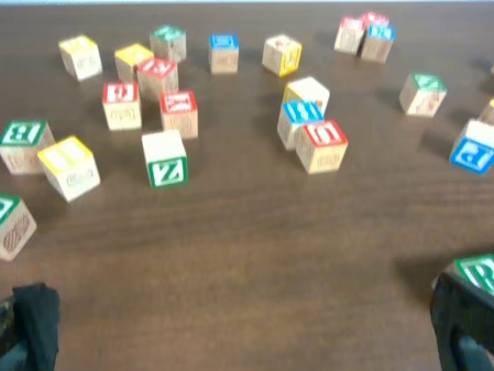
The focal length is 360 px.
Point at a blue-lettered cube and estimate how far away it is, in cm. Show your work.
Location: (479, 144)
Edge pixels: (470, 169), (486, 125)
Size in the image = √((486 - 470)² + (169 - 125)²) = 47 px
Real size ≈ 4.1 cm
Distance = focal length × real size / size in the image = 360 × 4.1 / 47 = 31.4 cm
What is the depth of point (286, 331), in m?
0.214
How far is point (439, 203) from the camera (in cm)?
29.1
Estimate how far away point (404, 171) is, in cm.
31.4
